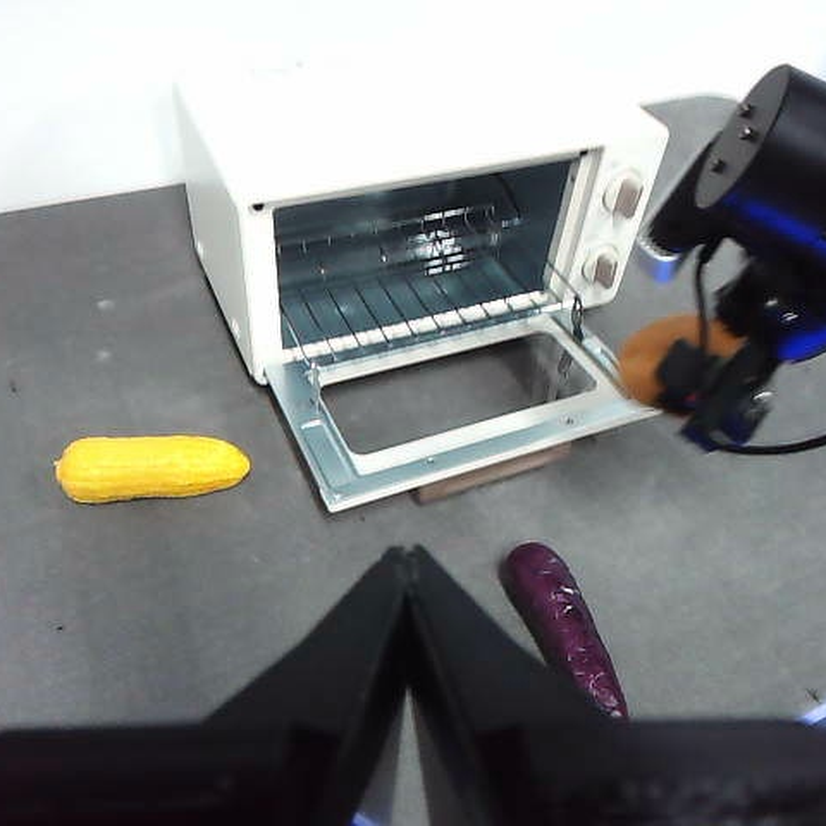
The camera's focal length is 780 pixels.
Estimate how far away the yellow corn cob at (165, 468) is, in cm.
54.6
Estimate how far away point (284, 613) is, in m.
0.54
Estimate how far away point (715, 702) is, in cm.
51.4
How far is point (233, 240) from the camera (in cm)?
57.7
